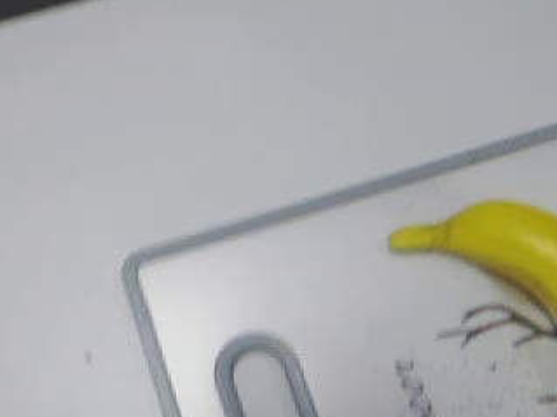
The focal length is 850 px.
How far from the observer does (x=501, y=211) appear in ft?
1.281

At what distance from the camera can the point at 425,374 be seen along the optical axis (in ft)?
1.292

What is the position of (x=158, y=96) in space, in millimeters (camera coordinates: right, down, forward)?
(-61, -57, 438)

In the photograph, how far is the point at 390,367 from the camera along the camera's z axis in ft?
1.294

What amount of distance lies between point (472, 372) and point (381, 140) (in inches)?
4.70

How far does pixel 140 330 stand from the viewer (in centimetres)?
39.7

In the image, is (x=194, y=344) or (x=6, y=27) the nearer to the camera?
(x=194, y=344)

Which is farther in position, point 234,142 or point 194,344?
point 234,142

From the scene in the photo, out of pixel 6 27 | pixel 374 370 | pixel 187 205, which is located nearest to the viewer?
pixel 374 370

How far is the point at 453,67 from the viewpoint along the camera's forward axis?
1.463 ft

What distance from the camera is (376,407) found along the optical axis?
38.9 cm

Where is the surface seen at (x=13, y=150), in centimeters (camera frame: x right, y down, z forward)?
(-13.5, -3.0, 42.7)

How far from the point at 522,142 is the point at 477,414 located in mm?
132

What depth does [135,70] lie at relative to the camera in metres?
0.442

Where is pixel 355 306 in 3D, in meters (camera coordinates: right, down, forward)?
(0.035, 0.045, 0.402)

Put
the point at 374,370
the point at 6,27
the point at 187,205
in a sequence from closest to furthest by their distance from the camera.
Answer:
the point at 374,370, the point at 187,205, the point at 6,27

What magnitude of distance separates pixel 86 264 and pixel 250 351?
0.298 ft

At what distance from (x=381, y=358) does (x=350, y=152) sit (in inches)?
4.05

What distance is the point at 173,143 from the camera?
16.94 inches

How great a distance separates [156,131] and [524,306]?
193mm

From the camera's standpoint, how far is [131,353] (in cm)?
39.8

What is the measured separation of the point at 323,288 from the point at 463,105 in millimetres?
116

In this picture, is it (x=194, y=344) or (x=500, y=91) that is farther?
(x=500, y=91)
